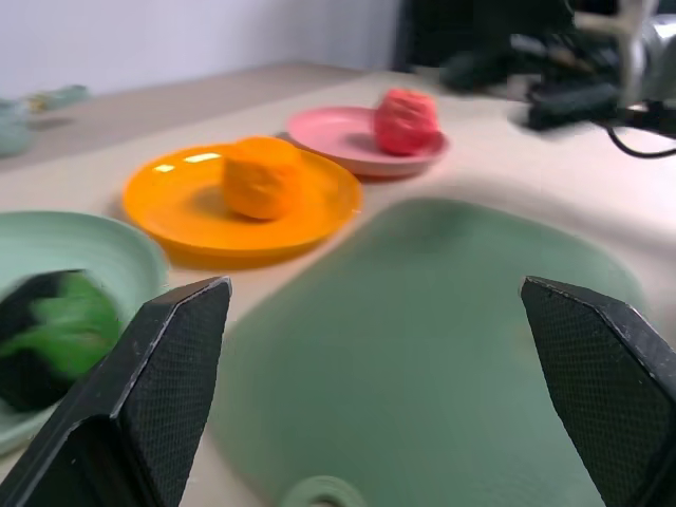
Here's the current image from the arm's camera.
Operator: Say the depth of the spot at (42, 331).
a. 120 millimeters
b. 239 millimeters
c. 169 millimeters
d. 85 millimeters
Robot: c
Operator: More than 40 millimeters between the camera and the spot at (148, 487)?
a. Yes
b. No
Robot: a
Operator: what is distance of the spot at (502, 466) to the camera
a. 100 millimeters
b. 181 millimeters
Robot: b
Operator: What's the distance between the spot at (627, 466) and the spot at (119, 367)?
a. 80 millimeters
b. 34 millimeters
c. 23 millimeters
d. 52 millimeters
Robot: a
Operator: I'd like the distance from the camera to the spot at (153, 326).
a. 131 millimeters
b. 69 millimeters
Robot: b
Operator: Tell me how far into the scene the spot at (539, 316) sits, measured from the camera.
a. 92 millimeters
b. 277 millimeters
c. 160 millimeters
d. 479 millimeters
Robot: a
